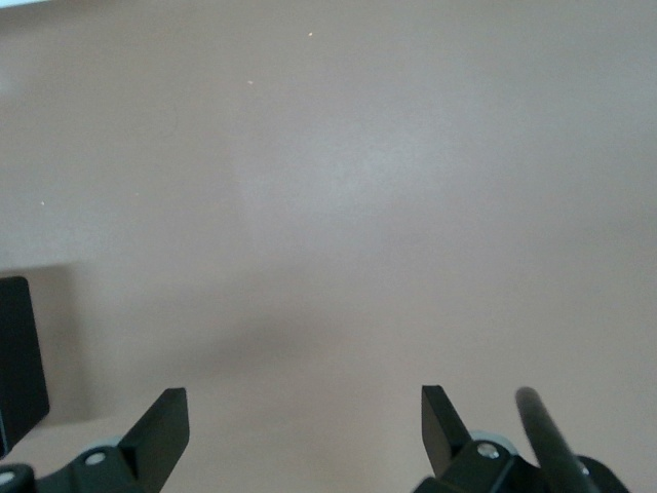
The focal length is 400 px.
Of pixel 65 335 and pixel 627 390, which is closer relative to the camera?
pixel 65 335

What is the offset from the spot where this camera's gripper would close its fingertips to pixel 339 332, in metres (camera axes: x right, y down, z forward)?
(0.024, 0.075, 0.472)

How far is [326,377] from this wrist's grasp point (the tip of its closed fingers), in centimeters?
50.1

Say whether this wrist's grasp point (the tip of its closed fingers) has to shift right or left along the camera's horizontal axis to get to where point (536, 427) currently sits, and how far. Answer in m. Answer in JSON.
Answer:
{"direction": "right", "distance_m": 0.129}

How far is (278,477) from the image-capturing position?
2.146 ft

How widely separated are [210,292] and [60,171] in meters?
0.289

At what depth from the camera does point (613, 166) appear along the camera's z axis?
0.631 meters

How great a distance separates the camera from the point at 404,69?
60.2cm

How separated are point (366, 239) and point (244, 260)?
0.193 metres

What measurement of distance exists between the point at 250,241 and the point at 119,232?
201 millimetres

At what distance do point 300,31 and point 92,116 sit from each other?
1.098 ft

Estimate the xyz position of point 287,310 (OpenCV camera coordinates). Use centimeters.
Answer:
(-6.8, 9.9, 62.9)

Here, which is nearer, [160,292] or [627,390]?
[160,292]

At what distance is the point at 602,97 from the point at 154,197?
71.4 cm

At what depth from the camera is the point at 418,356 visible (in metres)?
0.646

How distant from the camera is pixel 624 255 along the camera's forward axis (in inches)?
25.44

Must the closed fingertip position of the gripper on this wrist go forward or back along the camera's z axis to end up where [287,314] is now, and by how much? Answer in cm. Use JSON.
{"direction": "forward", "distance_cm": 46.5}

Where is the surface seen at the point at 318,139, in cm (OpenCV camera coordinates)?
(-1.9, -16.6, 60.6)

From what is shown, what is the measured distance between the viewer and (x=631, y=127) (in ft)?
2.052

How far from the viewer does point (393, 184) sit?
24.34 inches

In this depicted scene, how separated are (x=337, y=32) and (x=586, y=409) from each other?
2.419 feet

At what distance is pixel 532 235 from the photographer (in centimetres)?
63.6

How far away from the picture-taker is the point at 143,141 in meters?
0.594

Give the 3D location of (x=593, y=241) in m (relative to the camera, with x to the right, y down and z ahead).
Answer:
(0.428, -0.010, 0.641)
